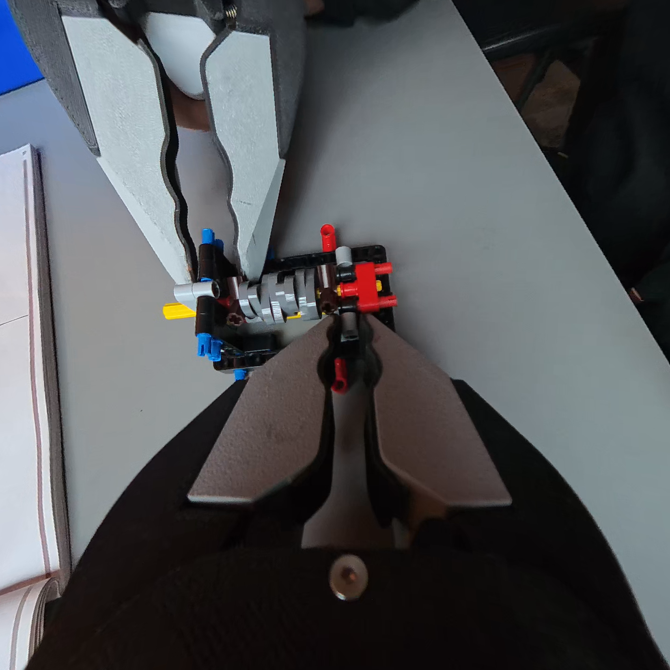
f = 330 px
**Can you see whether pixel (415,32) or the lego model at (283,296) is farther from the camera?
A. pixel (415,32)
B. the lego model at (283,296)**
A. pixel (415,32)

**How far back from the lens is the table at (447,212)?
A. 121 millimetres
B. 180 millimetres**
B. 180 millimetres

**From the camera, how far is pixel (246,332)?
A. 119 millimetres
B. 248 millimetres
C. 172 millimetres**
C. 172 millimetres

**Estimate the real-world distance between the lego model at (283,296) and the table at (447,212).
A. 106 millimetres
B. 178 millimetres**
A. 106 millimetres

**Determine the additional camera distance of pixel (632,268) over pixel (170,259).
A. 49 millimetres
B. 26 millimetres**
B. 26 millimetres

**Am I right that pixel (537,484) is closer to the camera than pixel (531,312), or not?
A. Yes
B. No**
A. Yes

